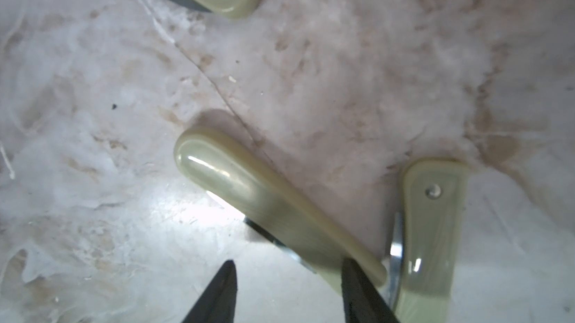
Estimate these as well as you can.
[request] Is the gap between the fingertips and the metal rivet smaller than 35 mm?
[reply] no
